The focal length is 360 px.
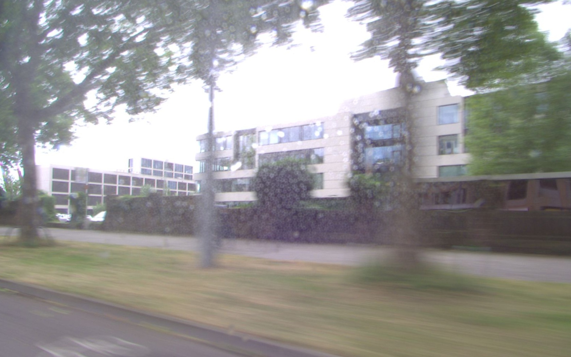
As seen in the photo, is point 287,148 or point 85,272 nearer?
point 85,272

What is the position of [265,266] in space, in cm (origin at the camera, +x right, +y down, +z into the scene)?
(-53, 224, 928)

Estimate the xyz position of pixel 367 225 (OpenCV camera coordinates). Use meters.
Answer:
(3.54, 1.95, 15.32)

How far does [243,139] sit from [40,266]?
55.8 metres

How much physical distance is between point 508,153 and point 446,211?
11190 millimetres

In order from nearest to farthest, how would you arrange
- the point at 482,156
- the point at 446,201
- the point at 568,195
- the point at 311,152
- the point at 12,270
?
the point at 12,270 → the point at 568,195 → the point at 446,201 → the point at 482,156 → the point at 311,152

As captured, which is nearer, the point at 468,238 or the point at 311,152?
the point at 468,238

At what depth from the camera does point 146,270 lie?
27.1ft

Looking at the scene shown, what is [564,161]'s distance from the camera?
20.2 m

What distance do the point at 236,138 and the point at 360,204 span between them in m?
51.9

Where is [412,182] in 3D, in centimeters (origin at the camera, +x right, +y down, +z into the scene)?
(221, 7, 621)

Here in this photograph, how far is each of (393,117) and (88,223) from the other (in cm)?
2610

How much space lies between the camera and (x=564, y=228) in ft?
38.8

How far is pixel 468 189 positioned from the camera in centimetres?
1458

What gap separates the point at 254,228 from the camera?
18.6m

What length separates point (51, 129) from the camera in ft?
70.7

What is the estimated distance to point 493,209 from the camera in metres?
12.9

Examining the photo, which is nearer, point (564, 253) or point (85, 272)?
point (85, 272)

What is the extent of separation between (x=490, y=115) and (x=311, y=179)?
1333 cm

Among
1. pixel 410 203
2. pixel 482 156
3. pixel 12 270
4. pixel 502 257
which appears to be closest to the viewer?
pixel 410 203

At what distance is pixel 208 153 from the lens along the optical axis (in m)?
9.04

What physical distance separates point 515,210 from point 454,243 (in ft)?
8.75

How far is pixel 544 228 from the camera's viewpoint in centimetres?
1211
